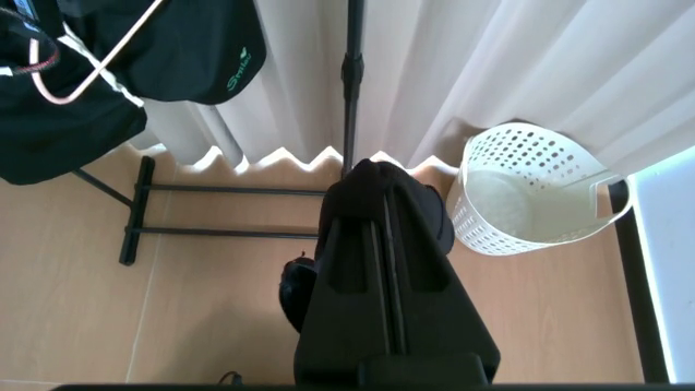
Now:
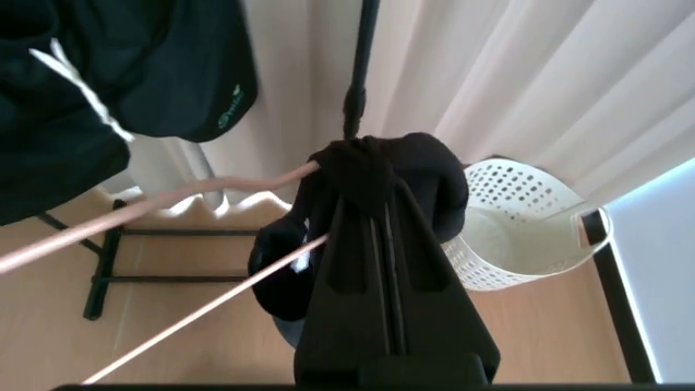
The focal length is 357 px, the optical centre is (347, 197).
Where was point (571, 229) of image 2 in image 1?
[589, 198]
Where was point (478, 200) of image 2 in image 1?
[497, 164]
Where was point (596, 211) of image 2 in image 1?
[621, 180]
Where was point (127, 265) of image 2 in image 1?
[155, 218]
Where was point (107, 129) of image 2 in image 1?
[118, 95]
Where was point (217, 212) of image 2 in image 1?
[237, 169]
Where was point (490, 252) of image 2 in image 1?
[506, 217]
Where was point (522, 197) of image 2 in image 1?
[542, 163]
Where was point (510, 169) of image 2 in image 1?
[530, 134]
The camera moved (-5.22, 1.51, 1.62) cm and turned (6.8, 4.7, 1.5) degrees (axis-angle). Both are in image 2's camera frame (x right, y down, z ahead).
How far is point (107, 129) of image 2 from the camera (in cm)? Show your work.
In image 1: (118, 95)
Lens distortion: small
Without the rotation = (118, 95) rotated by (-6.8, -4.7, -1.5) degrees = (79, 142)
Disparity in x = 79 - 107 = -28 px
Pixels from centre = 79 - 347 = -268 px
Depth = (focal length * move right - pixels from centre * move ahead) / disparity = (357 * (-5.22) - (-268) * 1.62) / (-28) = (-1863.54 - (-434.16)) / (-28) = -1429.38 / (-28) = 51.0 cm
